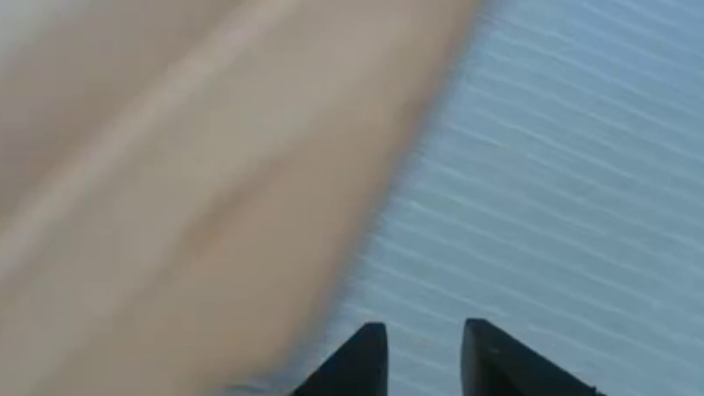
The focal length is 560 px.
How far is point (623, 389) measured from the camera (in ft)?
0.54

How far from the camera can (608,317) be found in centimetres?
17.0

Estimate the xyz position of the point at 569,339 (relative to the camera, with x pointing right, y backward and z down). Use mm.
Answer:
(67, -168, 44)

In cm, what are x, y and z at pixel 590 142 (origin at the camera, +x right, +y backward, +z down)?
(7.9, -18.6, -1.8)

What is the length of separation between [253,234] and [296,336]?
3.4 centimetres

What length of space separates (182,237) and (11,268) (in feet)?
0.17

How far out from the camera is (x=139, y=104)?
0.605ft

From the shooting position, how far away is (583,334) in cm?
16.9

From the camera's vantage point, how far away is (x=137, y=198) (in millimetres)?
176

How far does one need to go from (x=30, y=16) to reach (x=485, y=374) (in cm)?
18.9

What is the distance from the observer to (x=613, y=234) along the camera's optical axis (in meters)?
0.18

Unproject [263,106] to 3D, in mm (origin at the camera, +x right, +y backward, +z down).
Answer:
(-29, -186, -29)

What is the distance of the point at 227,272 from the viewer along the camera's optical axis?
17.1 centimetres

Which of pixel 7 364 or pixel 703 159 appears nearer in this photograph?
pixel 7 364

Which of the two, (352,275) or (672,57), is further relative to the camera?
(672,57)

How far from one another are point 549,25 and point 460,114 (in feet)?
0.15

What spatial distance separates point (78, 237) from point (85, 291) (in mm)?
17

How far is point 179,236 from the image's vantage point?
17.3 cm

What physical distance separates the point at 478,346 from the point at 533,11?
0.15 meters

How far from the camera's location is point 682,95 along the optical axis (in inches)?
7.55
